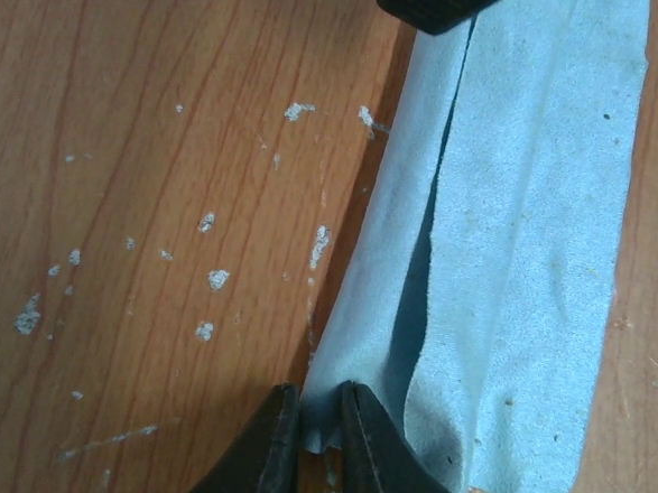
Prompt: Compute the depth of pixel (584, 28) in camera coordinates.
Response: 11.8 cm

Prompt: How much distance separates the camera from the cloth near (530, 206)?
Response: 10.9 cm

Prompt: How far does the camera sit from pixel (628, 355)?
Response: 10.6 cm

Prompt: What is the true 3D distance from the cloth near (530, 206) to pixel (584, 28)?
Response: 5.2 cm

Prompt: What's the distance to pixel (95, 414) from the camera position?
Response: 9.4 cm

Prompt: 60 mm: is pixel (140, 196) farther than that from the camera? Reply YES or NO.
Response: YES

